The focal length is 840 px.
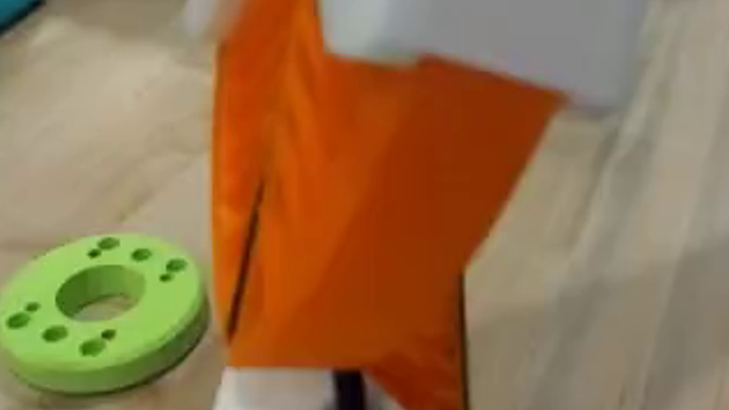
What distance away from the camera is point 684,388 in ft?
1.226

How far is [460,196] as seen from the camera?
11.4cm

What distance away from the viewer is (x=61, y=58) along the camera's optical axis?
2.030 ft

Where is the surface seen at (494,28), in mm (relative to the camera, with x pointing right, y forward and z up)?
(16, 99, 21)

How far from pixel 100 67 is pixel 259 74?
475 millimetres

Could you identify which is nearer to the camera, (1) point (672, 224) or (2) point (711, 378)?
(2) point (711, 378)

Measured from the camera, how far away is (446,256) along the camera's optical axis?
0.397 ft

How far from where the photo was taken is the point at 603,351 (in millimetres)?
392

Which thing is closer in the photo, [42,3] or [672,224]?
[672,224]

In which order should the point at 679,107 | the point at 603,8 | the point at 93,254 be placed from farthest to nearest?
the point at 679,107 > the point at 93,254 > the point at 603,8

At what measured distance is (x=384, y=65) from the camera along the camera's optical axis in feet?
0.341

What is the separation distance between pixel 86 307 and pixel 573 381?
0.756ft

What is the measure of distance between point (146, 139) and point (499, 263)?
23.5 cm

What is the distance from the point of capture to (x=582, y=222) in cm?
47.3

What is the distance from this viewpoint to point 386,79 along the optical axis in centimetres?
10.4

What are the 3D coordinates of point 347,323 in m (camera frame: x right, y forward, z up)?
(-0.002, 0.129, -0.018)

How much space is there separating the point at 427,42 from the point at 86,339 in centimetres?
31.0

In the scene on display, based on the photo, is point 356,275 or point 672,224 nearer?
point 356,275

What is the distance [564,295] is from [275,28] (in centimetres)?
29.8

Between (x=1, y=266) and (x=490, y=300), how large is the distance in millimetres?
243

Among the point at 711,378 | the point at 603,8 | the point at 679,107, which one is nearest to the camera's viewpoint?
the point at 603,8

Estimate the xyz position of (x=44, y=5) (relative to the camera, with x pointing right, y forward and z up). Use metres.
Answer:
(-0.243, 0.685, 0.154)

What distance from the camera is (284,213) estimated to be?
12.7 centimetres
